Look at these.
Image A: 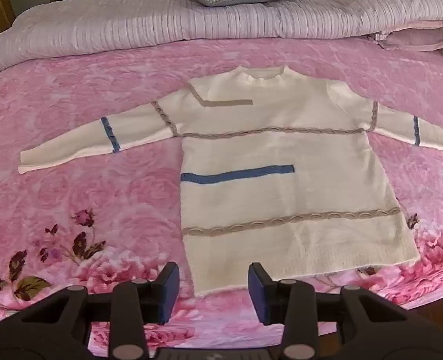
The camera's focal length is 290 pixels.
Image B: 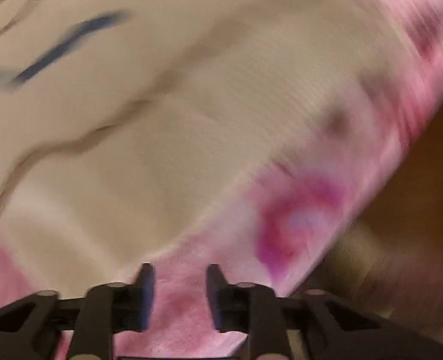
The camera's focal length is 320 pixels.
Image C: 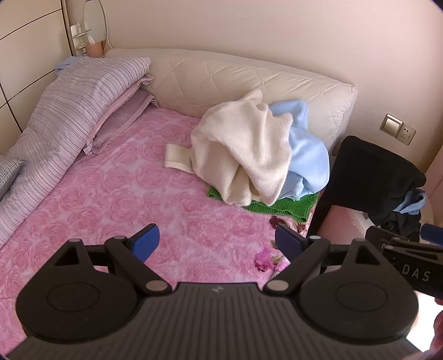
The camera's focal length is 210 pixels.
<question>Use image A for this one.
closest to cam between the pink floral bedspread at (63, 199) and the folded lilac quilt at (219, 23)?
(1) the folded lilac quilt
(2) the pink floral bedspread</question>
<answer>2</answer>
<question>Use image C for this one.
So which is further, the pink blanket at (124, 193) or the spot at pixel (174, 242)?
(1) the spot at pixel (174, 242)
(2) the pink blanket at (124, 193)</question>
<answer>2</answer>
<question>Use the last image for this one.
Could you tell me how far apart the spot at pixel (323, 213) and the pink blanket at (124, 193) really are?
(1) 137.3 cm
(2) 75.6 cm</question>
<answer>2</answer>
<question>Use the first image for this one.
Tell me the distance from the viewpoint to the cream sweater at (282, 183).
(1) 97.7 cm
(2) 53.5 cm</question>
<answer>2</answer>
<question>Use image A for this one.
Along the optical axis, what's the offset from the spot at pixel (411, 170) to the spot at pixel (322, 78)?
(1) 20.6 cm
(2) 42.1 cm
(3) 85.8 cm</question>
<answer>1</answer>
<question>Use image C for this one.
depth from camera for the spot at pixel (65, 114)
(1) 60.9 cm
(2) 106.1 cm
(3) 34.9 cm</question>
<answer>1</answer>
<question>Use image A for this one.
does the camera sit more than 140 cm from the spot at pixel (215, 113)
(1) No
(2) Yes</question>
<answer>1</answer>
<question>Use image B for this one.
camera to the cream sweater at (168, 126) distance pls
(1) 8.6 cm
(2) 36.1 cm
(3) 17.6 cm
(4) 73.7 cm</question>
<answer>3</answer>
